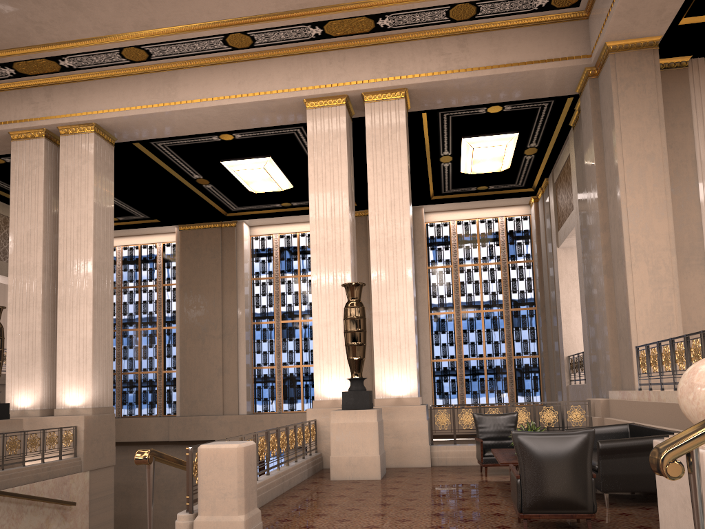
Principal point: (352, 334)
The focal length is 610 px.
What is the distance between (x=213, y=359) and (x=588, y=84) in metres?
12.0

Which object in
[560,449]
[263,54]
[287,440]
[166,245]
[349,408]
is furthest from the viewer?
[166,245]

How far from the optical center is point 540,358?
54.9 ft

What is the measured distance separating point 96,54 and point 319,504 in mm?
8851

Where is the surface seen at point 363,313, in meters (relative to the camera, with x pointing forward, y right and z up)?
(8.82, 0.16, 0.31)

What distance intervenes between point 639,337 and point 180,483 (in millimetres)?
13546

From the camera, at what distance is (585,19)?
9.86 m

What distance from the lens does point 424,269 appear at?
16912 mm

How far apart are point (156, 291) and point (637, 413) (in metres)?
14.8

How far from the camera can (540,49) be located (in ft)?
32.6

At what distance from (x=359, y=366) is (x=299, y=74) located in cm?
542

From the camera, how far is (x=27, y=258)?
37.0 ft

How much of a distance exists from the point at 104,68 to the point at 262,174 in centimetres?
404

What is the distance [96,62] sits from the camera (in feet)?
35.6

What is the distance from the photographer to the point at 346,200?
10.4m

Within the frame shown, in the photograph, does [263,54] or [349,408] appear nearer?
[349,408]

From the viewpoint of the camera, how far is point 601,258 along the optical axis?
969 cm

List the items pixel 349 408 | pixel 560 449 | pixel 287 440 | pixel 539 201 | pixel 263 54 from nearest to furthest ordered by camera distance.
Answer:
pixel 560 449, pixel 287 440, pixel 349 408, pixel 263 54, pixel 539 201

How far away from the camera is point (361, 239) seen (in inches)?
679

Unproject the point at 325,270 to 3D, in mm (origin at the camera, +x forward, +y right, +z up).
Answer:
(10355, -464, 1089)

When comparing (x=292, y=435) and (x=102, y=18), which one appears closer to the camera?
(x=292, y=435)

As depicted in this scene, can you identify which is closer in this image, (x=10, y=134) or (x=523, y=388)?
(x=10, y=134)

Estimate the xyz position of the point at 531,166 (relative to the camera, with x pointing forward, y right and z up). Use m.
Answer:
(14.67, 4.32, 4.06)
